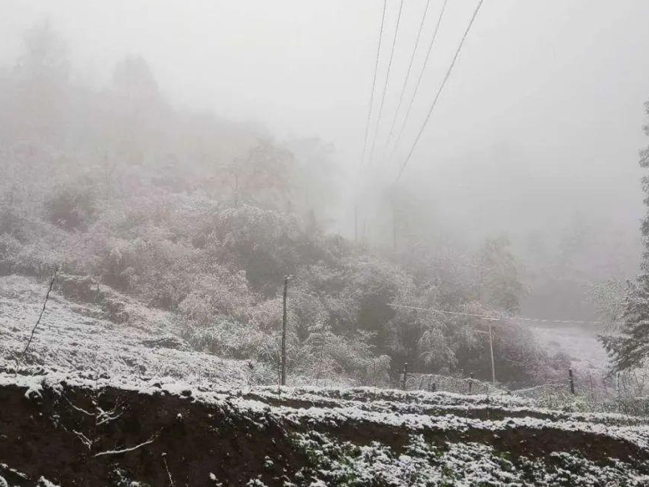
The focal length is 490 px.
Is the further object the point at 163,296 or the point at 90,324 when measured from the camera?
the point at 163,296

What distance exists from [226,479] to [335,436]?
10.4ft

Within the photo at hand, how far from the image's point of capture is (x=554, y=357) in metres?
46.2

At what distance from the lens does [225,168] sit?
58543 millimetres

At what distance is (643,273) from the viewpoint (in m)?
34.5

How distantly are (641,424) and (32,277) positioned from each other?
37199 mm

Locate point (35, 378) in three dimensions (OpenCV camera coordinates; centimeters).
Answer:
(-484, 225, 805)

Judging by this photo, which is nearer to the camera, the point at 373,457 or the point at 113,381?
the point at 113,381

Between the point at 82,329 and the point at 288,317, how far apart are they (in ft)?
48.3

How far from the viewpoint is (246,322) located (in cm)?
3610

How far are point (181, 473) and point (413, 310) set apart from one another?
3640cm

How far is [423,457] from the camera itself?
36.6 feet

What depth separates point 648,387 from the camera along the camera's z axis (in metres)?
49.3

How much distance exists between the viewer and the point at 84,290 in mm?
34372

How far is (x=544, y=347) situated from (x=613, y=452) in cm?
3727

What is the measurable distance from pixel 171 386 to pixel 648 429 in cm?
1634

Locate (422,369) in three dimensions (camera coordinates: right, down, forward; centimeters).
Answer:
(798, 1027, 4008)

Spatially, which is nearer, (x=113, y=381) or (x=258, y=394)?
(x=113, y=381)

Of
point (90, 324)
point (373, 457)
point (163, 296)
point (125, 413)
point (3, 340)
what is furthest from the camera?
point (163, 296)

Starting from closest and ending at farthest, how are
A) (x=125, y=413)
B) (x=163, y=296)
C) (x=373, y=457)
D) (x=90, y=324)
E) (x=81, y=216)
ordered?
(x=125, y=413)
(x=373, y=457)
(x=90, y=324)
(x=163, y=296)
(x=81, y=216)

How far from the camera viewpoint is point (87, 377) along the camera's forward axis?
347 inches

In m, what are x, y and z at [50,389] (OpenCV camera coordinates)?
(-4.53, 2.42, 7.98)

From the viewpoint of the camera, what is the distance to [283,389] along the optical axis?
14730 mm
